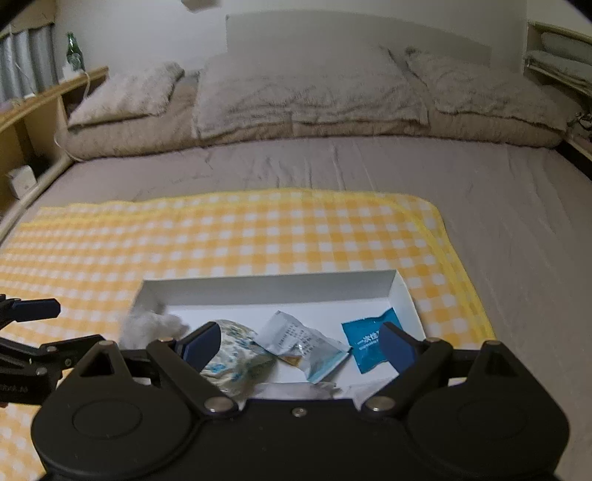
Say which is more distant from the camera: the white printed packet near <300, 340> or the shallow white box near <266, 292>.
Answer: The shallow white box
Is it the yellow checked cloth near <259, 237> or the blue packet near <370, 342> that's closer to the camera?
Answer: The blue packet
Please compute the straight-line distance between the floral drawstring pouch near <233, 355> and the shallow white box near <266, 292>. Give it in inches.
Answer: Around 4.0 in
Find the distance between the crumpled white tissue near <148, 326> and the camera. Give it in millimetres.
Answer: Around 255 mm
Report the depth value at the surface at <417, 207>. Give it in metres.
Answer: Around 0.472 m
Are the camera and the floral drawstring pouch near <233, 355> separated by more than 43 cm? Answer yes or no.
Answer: No
